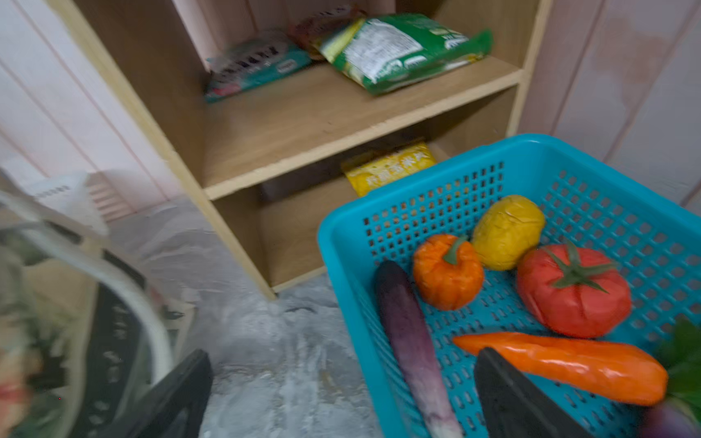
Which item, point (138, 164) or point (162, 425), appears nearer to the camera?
point (162, 425)

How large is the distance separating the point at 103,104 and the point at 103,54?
1.280 ft

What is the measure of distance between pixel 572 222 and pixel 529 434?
0.884 ft

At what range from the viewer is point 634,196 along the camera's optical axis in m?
0.226

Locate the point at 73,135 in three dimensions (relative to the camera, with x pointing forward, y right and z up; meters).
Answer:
(0.433, -0.459, 0.129)

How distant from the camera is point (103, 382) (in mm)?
197

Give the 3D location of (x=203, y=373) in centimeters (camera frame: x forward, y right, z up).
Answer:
(8.9, -4.8, -4.6)

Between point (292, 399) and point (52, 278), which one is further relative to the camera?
point (292, 399)

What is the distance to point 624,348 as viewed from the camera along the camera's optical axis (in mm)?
222

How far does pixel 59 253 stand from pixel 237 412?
0.657 feet

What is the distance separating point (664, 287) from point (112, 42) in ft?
1.373

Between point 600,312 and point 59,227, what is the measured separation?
0.391 m

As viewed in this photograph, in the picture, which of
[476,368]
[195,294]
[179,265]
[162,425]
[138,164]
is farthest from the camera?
[138,164]

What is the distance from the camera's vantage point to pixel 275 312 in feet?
1.090

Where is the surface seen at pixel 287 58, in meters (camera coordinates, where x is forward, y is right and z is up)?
(0.327, -0.078, 0.184)

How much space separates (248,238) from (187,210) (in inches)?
10.11

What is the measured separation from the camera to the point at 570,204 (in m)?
0.274

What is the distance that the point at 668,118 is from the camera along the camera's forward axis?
23.5cm

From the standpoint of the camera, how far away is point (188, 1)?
14.68 inches

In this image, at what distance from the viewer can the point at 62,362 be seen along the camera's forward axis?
0.173 m

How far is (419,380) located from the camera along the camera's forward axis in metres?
0.225

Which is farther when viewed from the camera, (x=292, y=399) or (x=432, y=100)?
(x=292, y=399)

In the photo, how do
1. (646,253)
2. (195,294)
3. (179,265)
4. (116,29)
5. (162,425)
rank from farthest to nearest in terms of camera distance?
(179,265)
(195,294)
(646,253)
(116,29)
(162,425)
